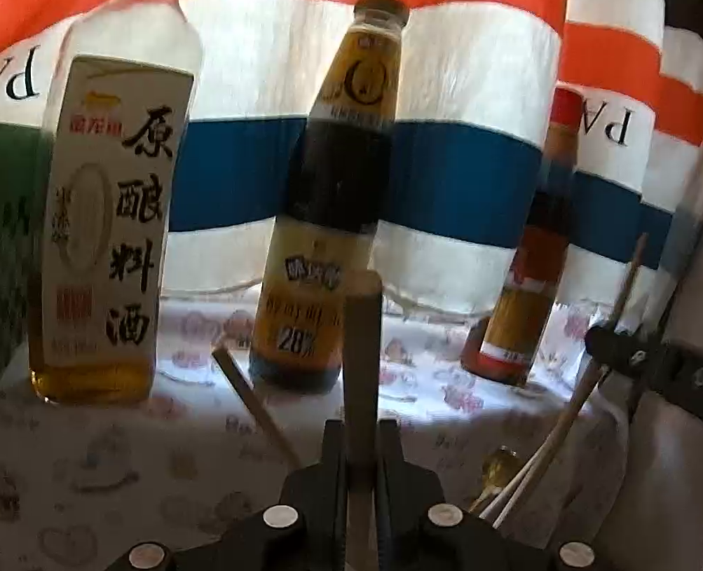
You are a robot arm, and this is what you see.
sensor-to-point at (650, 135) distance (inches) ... 11.5
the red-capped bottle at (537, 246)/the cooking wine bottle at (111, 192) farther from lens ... red-capped bottle
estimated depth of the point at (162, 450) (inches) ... 7.3
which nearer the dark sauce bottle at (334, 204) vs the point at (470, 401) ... dark sauce bottle at (334, 204)
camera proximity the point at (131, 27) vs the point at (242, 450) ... point at (131, 27)
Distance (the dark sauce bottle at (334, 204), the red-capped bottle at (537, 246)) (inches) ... 7.1
